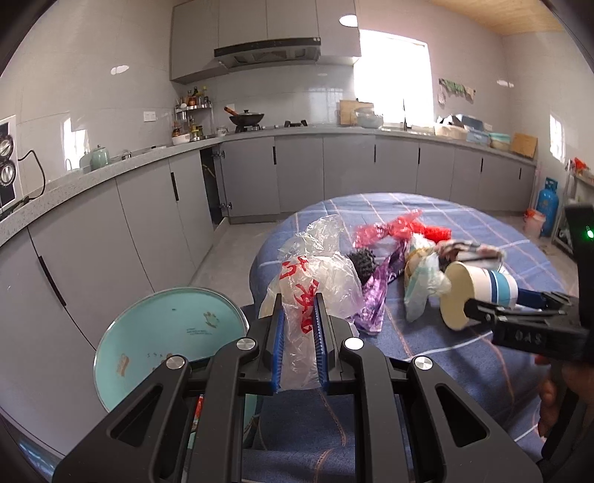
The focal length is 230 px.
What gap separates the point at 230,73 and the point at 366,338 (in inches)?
101.17

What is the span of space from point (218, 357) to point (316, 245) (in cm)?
9.9

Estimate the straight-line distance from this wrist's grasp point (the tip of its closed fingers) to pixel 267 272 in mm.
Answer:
185

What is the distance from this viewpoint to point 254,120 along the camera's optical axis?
1.79 m

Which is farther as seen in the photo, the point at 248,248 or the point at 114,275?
the point at 248,248

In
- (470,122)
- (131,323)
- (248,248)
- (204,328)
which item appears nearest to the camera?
(131,323)

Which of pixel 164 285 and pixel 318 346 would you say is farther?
pixel 164 285

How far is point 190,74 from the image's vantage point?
5.053 feet

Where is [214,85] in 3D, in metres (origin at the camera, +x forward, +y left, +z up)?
(1.865, 0.872, 1.656)

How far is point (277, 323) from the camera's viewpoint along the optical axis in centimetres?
9.0

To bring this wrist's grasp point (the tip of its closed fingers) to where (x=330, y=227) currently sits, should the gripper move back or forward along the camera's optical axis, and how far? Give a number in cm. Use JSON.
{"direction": "forward", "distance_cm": 3.8}

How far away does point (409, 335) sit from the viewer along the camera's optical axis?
7.73 inches

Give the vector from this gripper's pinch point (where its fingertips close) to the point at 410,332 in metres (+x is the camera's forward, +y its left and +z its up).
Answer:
(0.070, -0.115, -0.055)

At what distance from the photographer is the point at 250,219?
1.99m

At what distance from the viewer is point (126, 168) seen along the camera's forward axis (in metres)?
0.61

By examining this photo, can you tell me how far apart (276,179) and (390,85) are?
1.65 m

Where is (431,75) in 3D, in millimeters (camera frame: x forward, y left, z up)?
(1753, -1540, 1927)

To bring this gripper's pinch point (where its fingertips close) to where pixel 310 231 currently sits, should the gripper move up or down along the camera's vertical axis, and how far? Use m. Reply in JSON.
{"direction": "up", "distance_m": 0.044}

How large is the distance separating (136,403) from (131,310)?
298 millimetres

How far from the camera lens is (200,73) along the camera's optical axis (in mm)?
1604

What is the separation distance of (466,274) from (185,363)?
0.774 feet

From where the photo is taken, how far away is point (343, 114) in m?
1.98

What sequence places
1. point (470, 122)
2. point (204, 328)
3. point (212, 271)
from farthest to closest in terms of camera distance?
1. point (470, 122)
2. point (212, 271)
3. point (204, 328)

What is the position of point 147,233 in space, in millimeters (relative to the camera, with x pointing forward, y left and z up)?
(793, 614, 42)

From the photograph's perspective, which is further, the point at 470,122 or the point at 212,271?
the point at 470,122

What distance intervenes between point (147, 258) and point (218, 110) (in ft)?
6.22

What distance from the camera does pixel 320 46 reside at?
4.533ft
